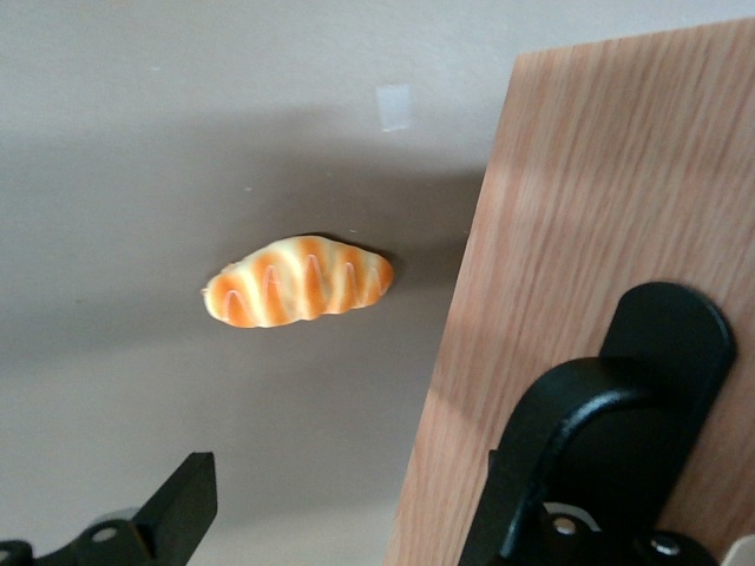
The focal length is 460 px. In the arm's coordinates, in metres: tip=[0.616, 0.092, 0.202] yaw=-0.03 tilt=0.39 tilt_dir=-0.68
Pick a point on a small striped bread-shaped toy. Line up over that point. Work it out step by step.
Small striped bread-shaped toy: at (302, 277)
Spot straight below the gripper: (282, 275)
Offset right in the image ≈ 0.013 m
Offset up in the image ≈ -0.003 m
Image right, in the arm's axes = (cos(yaw), sin(yaw)) = (cos(-0.03), sin(-0.03)) = (1.000, -0.030)
Image up, in the arm's axes = (-sin(yaw), cos(yaw)) = (0.030, 1.000)
Move = offset right × image right + offset up × image up = 0.013 × (1.000, -0.030) + (-0.003) × (0.030, 1.000) = (0.013, -0.003) m
Target = tip + move = (0.616, 0.092) + (0.013, -0.003) = (0.629, 0.089) m
Distance to move = √(0.013² + (-0.003)²) = 0.013 m
Lined up already (within 0.02 m)? 0.013 < 0.02, so yes
